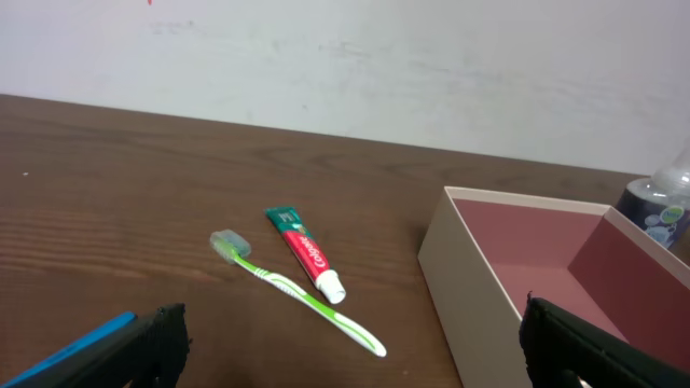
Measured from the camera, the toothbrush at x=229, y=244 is 327 millimetres away.
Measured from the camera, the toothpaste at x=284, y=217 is 376 millimetres away.
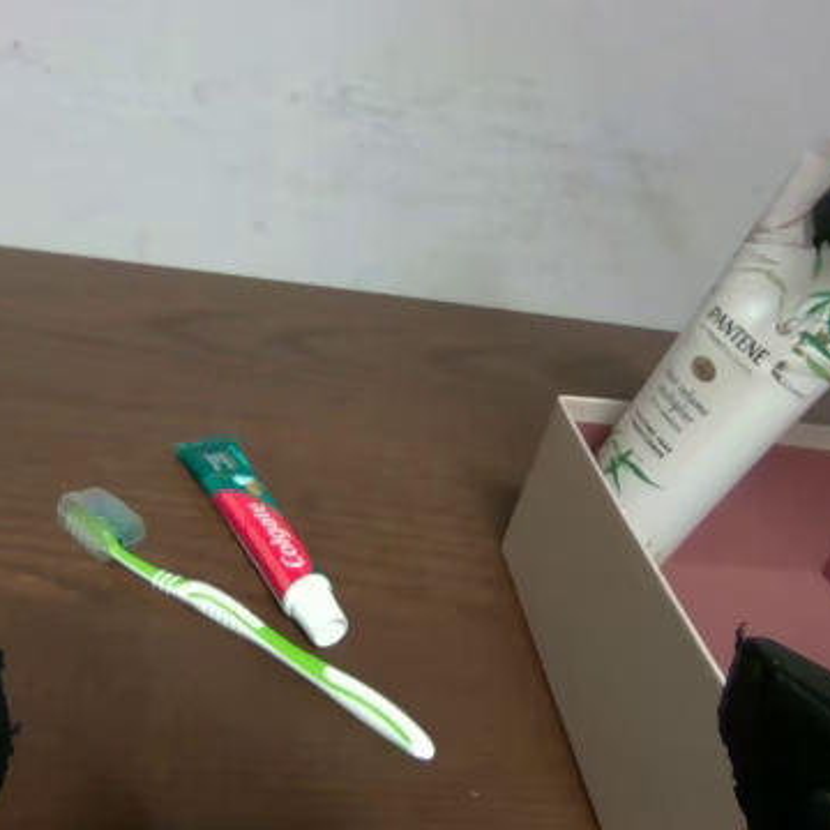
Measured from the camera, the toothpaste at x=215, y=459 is 376 millimetres away.
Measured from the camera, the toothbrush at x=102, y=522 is 325 millimetres away.
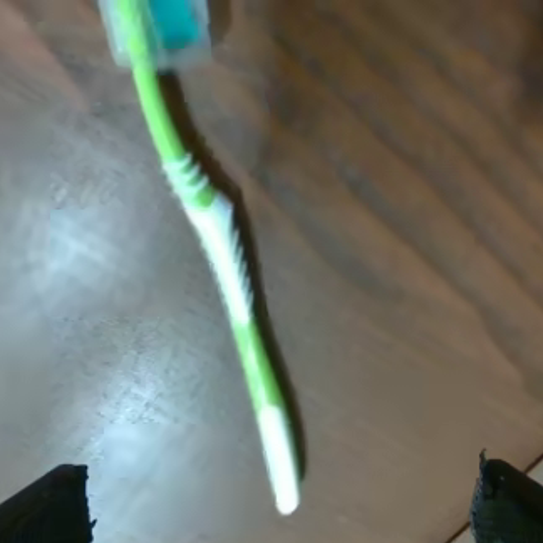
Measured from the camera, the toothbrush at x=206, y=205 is 150 millimetres away.
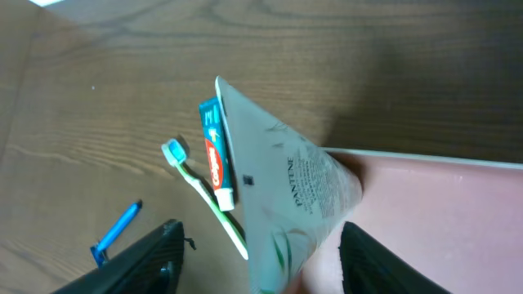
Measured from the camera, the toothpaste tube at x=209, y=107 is 349 millimetres away.
